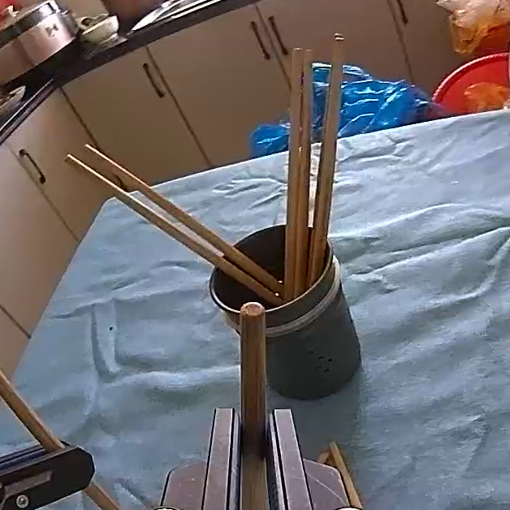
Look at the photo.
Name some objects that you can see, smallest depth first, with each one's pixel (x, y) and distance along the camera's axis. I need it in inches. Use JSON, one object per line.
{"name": "dark gray utensil holder", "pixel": [313, 346], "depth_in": 12.3}
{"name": "blue plastic bag", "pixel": [369, 104], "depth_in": 28.0}

